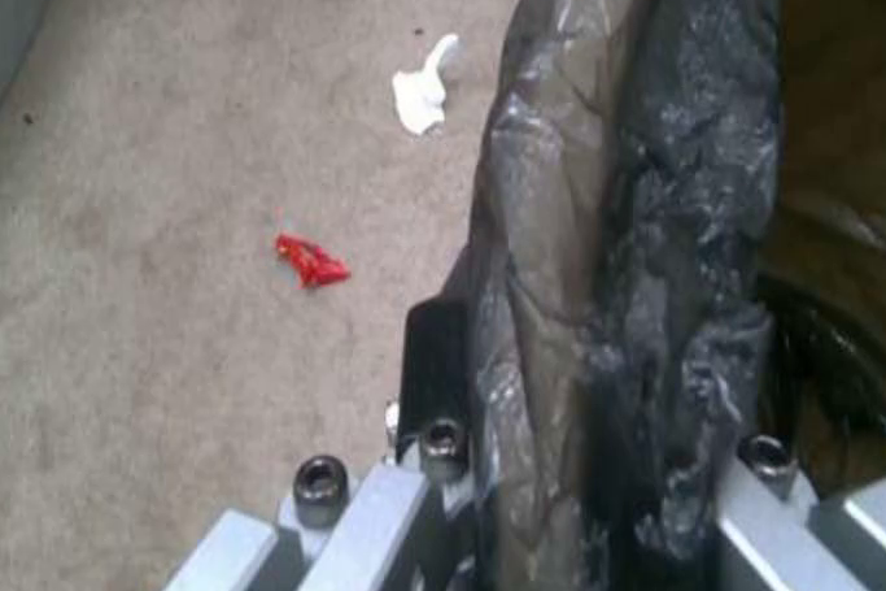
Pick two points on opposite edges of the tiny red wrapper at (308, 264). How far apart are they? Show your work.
Physical size ≈ 7.9 cm
Edges: (275, 241), (335, 282)
Apparent size = sqrt((335 - 275)^2 + (282 - 241)^2) = 73 px
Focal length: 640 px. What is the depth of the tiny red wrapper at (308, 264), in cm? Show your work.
Depth = focal length * physical size / apparent size = 640 * 7.9 / 73 = 69.3 cm
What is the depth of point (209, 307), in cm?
66.4
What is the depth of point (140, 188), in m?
0.747
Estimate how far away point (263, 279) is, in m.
0.683
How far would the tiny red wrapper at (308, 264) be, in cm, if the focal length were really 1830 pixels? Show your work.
Depth = focal length * physical size / apparent size = 1830 * 7.9 / 73 = 198.0 cm
